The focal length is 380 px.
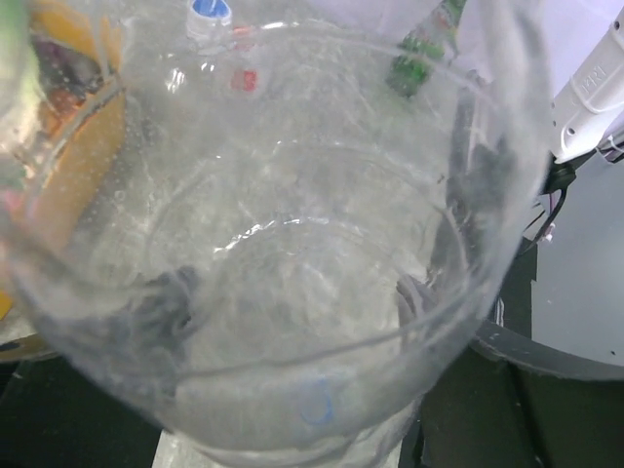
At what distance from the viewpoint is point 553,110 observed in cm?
42.8

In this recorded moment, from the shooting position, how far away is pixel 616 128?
41.3 cm

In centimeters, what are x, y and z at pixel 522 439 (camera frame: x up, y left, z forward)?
(-4.3, -4.5, 8.0)

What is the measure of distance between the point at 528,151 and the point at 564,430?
0.50m

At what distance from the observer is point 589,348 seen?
50.9 cm

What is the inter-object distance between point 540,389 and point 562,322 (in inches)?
21.31

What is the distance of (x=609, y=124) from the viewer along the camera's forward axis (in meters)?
0.40

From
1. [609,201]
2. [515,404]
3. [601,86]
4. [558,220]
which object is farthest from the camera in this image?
[609,201]

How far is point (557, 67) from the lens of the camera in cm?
67.9

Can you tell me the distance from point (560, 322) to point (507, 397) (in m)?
0.53

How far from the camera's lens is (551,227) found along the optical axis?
59.3 centimetres

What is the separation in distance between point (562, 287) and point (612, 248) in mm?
153

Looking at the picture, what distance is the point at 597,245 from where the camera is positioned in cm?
60.7

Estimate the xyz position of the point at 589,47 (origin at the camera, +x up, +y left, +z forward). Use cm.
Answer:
(32.0, -47.1, 63.8)

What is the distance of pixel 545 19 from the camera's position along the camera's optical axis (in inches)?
24.57

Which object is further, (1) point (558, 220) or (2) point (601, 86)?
(1) point (558, 220)

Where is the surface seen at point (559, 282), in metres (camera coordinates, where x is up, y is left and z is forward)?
(-0.066, -0.360, 0.547)

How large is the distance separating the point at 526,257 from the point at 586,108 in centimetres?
23.0

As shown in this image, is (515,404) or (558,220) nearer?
(515,404)

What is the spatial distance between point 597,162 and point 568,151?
1.221 feet

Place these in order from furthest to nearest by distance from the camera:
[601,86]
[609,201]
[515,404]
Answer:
[609,201], [601,86], [515,404]

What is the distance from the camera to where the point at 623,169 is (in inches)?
28.26

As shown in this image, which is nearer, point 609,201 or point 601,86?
point 601,86
